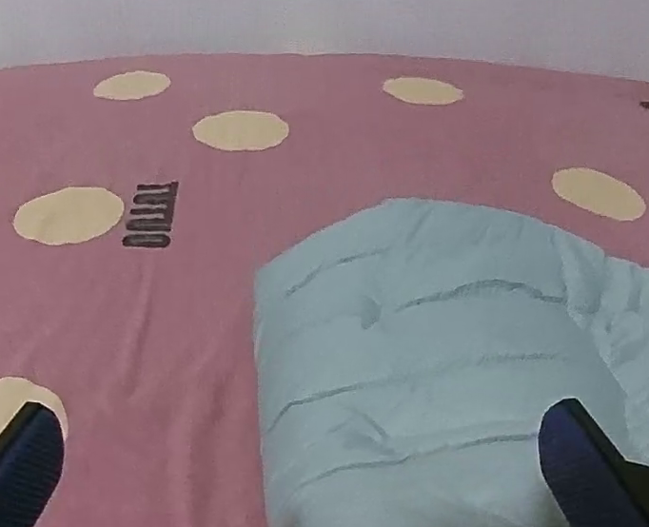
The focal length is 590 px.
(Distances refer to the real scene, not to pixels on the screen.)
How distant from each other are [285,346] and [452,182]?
33.2cm

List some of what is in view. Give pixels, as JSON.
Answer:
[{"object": "light blue padded garment", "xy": [427, 356]}]

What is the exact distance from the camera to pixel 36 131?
651mm

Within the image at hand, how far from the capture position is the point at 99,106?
70.9cm

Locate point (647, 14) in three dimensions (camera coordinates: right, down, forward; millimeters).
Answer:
(566, -425, 826)

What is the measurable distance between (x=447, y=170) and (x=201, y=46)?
48.9 centimetres

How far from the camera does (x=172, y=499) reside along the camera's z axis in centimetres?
29.3

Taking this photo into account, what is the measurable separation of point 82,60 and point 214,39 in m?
0.233

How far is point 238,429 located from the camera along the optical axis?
0.337m

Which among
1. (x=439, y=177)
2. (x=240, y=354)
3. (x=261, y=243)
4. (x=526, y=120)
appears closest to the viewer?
(x=240, y=354)

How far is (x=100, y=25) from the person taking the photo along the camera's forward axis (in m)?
0.839

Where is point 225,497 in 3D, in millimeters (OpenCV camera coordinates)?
(-54, 129, 297)

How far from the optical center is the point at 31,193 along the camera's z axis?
0.540m

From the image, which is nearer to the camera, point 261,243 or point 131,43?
point 261,243

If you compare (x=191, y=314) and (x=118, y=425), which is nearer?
(x=118, y=425)

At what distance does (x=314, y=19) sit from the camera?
84.9 cm

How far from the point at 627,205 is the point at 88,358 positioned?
1.799 feet

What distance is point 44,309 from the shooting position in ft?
1.337
